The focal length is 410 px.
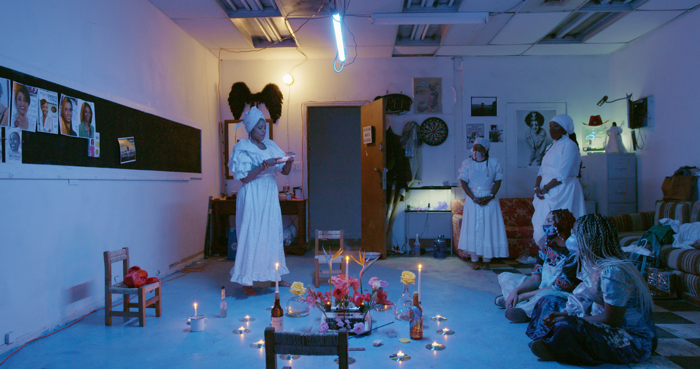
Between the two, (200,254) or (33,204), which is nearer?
(33,204)

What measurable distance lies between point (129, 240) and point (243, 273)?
4.14 feet

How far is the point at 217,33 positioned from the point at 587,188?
597 cm

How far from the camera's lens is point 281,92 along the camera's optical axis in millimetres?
6934

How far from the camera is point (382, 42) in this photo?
244 inches

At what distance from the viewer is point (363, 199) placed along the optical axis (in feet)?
21.5

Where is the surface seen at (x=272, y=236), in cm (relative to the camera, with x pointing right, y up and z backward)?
(-77, -51, -409)

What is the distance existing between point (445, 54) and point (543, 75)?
5.50ft

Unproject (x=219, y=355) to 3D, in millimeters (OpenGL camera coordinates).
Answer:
(-853, -1122, -2701)

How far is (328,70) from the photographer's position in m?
6.97

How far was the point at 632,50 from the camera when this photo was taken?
6301 mm

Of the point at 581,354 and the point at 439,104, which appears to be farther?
the point at 439,104

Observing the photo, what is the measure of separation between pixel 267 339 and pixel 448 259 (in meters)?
5.11

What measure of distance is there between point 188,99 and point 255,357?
4.12 meters

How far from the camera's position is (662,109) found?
568cm

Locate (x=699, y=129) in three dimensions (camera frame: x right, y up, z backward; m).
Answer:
(4.26, 0.67, -5.04)

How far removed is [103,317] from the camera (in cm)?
353

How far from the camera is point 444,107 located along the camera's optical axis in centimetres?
689

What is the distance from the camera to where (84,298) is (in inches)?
140

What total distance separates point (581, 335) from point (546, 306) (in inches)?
17.8

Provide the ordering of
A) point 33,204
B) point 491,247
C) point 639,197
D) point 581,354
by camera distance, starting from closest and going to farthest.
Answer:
point 581,354 → point 33,204 → point 491,247 → point 639,197

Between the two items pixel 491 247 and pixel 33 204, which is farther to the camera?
pixel 491 247

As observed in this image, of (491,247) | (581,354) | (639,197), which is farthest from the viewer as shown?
(639,197)
